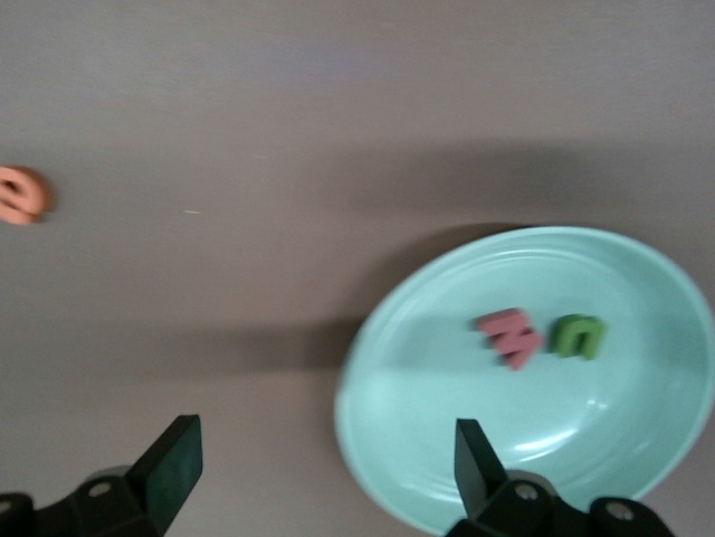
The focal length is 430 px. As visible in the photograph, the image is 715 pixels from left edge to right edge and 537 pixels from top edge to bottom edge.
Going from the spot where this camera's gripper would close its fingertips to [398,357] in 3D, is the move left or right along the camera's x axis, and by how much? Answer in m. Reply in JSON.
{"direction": "right", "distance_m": 0.031}

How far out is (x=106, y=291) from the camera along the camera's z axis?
0.740ft

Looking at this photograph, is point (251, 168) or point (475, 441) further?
point (251, 168)

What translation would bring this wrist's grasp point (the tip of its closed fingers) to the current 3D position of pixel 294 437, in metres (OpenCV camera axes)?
(-0.029, 0.042, 0.097)

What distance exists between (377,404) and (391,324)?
5.1cm

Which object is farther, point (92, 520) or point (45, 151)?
point (45, 151)

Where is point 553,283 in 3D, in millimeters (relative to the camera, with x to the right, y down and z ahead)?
(100, 7, 223)

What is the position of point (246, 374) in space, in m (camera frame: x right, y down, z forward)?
(-0.065, 0.059, 0.245)

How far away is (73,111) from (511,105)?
0.659 feet

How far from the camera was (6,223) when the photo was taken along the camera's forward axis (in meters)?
0.212

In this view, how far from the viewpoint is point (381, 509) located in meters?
0.283

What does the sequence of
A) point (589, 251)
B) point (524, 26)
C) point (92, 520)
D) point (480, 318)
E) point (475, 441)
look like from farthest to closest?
point (480, 318), point (589, 251), point (524, 26), point (475, 441), point (92, 520)

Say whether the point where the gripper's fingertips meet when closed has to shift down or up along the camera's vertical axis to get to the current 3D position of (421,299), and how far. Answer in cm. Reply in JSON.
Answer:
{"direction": "up", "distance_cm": 4.5}

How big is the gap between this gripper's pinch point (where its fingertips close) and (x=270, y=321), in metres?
0.086

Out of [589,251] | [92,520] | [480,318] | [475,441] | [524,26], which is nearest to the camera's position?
[92,520]

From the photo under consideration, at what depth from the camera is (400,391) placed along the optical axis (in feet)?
0.795

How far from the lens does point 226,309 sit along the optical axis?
0.758ft

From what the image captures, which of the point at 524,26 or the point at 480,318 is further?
the point at 480,318

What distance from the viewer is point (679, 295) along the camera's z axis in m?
0.209

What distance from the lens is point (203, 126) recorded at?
0.199m

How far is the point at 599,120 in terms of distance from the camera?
0.203 metres

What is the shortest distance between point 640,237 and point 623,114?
0.210 ft

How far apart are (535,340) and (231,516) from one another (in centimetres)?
22.3

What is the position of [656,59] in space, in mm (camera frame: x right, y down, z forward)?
(134, -95, 195)

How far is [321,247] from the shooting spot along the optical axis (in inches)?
8.68

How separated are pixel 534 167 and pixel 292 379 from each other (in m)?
0.172

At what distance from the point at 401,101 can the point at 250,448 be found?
215mm
